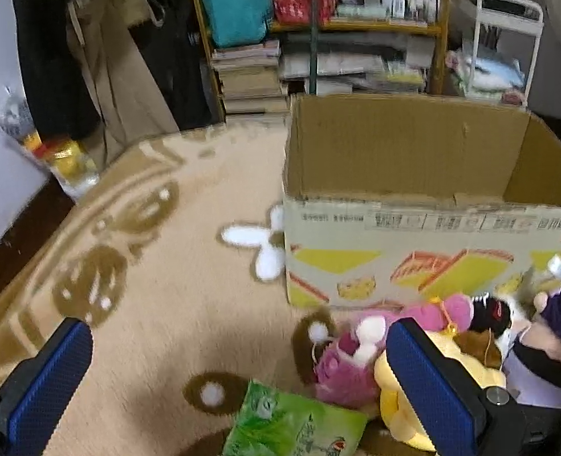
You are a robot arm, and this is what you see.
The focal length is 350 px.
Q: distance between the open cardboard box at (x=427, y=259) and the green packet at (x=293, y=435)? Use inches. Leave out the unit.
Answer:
5.6
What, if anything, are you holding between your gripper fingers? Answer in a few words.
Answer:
Nothing, the fingers are apart
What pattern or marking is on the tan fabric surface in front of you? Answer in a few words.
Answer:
Brown blotches and a white flower-like shape
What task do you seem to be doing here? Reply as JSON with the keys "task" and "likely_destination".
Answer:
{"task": "picking up loose items and tidying them away", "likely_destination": "open cardboard box"}
